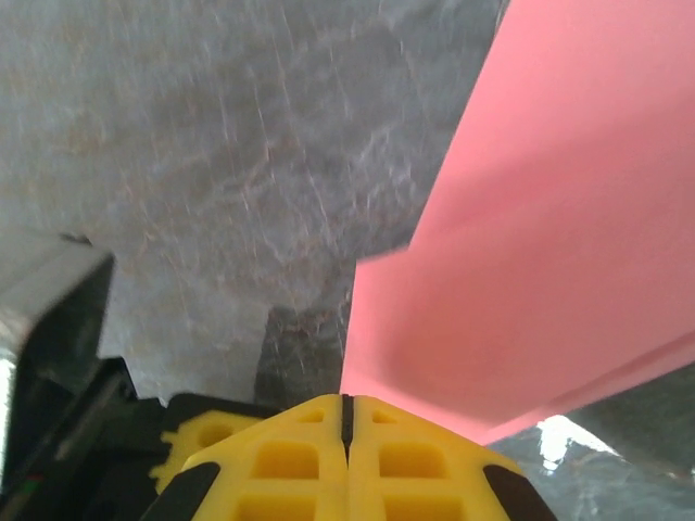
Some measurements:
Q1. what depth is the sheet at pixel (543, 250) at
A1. Around 9.5 centimetres.

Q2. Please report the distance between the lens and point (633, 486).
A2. Maybe 9.0 centimetres.

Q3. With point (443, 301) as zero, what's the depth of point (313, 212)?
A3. Estimated 2.6 centimetres.

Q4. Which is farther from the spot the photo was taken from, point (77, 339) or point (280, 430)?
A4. Point (77, 339) is further away.

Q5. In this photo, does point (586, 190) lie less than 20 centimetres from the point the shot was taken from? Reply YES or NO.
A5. YES.

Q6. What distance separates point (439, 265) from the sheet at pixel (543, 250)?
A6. Somewhere around 2.7 centimetres.

